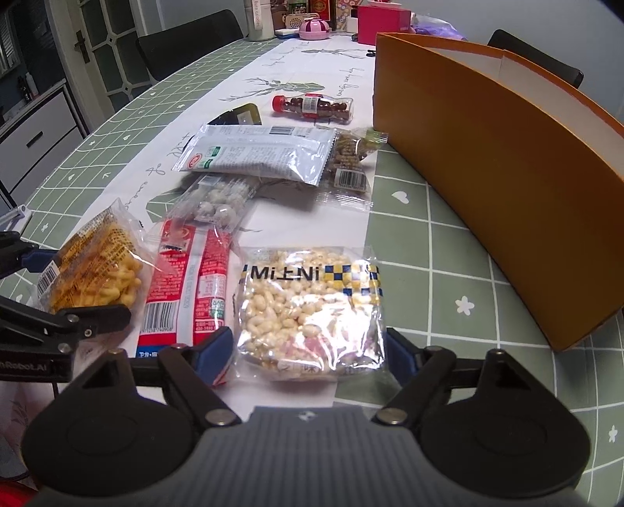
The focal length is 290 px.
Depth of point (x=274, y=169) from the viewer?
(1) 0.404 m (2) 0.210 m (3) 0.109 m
2
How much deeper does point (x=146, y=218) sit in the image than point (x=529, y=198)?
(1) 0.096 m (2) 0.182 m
1
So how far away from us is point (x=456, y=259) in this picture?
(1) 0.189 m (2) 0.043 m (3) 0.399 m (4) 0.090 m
1
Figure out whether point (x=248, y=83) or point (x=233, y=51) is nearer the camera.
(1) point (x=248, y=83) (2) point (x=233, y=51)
1
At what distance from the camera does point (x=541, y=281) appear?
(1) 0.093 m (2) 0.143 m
2
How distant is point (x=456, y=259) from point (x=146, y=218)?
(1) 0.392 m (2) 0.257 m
2
